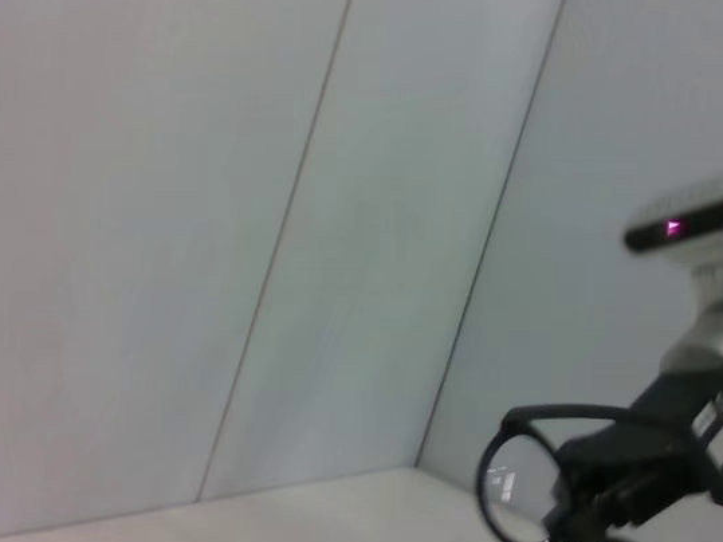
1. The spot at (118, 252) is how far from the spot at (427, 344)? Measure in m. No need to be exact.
About 0.47 m
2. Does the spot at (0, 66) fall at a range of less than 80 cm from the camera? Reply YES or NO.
YES
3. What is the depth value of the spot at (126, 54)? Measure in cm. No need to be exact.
About 48 cm
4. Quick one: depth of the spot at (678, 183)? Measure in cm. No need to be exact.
About 86 cm
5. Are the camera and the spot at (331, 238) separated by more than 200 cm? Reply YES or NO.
NO
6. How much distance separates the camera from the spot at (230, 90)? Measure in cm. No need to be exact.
About 55 cm
